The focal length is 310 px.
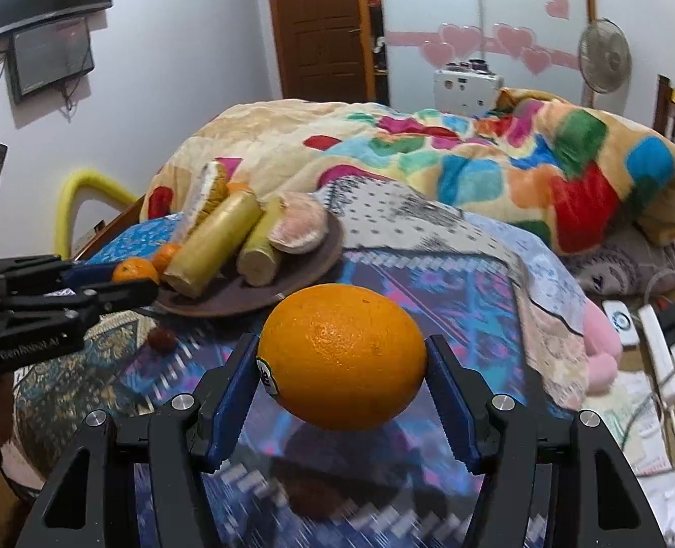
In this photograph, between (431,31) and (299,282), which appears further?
(431,31)

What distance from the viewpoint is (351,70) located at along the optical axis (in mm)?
2185

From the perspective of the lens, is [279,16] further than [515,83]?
Yes

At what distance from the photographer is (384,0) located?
1.372 meters

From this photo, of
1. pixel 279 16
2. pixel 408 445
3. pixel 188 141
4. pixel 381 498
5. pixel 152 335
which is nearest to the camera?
pixel 381 498

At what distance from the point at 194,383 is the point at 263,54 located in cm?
287.6

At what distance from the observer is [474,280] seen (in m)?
0.235

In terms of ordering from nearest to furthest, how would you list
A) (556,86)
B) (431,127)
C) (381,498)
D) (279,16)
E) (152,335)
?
(381,498) < (152,335) < (431,127) < (556,86) < (279,16)

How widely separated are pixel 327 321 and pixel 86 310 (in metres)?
0.125

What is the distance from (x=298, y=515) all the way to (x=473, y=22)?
2.172 meters

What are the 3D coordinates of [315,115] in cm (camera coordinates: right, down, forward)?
(-6.6, -47.7, 86.2)

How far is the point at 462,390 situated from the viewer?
8.0 cm

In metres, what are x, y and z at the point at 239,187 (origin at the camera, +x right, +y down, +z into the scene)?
(-0.101, -0.089, 0.306)

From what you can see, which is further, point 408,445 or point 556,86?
point 556,86

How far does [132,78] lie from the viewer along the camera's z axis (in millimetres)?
1084

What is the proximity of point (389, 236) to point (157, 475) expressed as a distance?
26.9cm

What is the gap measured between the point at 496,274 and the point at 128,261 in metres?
0.275

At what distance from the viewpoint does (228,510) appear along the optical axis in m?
0.118

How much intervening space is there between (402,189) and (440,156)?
0.163 m

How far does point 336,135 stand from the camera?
69.7cm

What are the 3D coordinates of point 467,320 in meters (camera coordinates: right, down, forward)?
(0.091, 0.033, 0.206)

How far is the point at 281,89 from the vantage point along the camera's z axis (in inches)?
96.20

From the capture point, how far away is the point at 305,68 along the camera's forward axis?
7.469 ft
